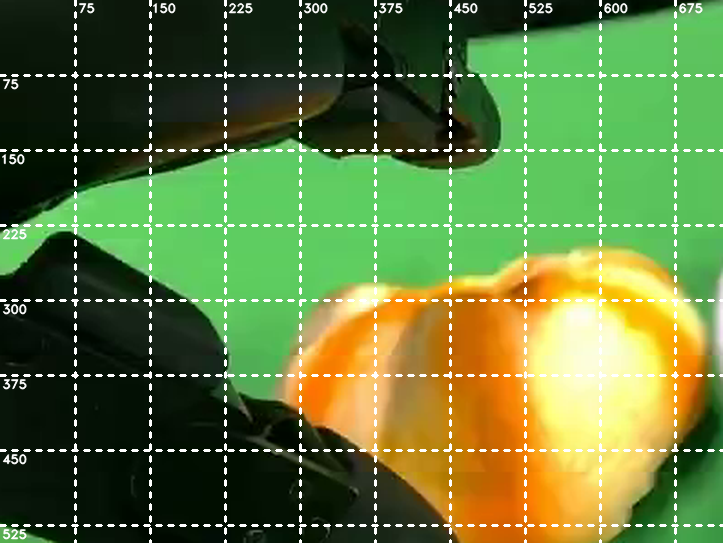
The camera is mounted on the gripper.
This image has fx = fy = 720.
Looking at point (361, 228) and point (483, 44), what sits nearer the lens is point (361, 228).
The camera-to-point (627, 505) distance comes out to 132 mm.
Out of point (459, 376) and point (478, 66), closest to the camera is point (459, 376).
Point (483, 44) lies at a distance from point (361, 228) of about 202 mm.
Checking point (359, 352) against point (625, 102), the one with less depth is point (359, 352).
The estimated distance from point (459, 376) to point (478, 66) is 319 mm.
